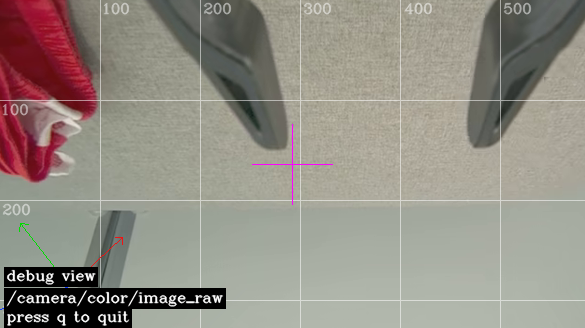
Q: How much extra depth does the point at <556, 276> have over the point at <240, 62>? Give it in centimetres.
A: 62.0 cm
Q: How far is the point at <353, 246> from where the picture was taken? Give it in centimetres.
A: 76.1 cm
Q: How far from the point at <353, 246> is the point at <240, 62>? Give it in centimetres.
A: 70.6 cm
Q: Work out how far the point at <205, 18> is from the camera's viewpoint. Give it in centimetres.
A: 7.4 cm
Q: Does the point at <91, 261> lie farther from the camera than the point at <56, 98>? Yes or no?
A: yes
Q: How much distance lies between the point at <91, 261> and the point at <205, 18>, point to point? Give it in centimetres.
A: 80.8 cm
